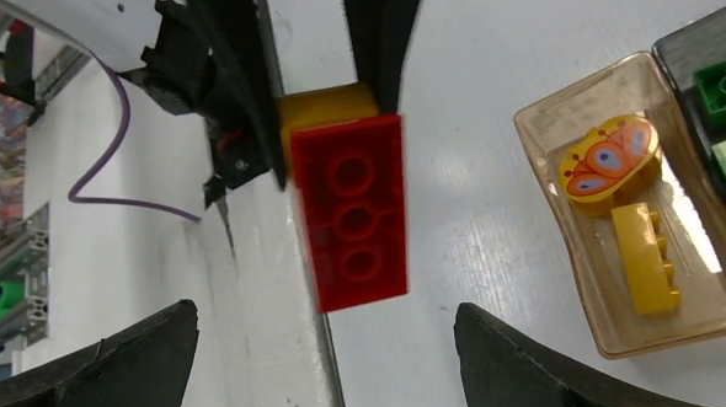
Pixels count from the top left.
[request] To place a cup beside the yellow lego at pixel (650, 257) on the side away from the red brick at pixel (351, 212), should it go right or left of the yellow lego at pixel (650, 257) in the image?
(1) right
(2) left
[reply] (1)
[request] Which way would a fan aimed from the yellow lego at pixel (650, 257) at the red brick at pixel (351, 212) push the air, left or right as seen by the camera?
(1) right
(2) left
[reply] (2)
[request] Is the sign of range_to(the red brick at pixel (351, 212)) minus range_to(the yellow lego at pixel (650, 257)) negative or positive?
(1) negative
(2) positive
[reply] (1)
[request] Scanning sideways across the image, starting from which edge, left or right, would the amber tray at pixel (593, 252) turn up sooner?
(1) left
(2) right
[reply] (2)
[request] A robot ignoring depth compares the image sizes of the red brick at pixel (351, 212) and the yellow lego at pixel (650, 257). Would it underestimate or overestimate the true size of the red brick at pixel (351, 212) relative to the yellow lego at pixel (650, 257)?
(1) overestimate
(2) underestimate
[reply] (1)
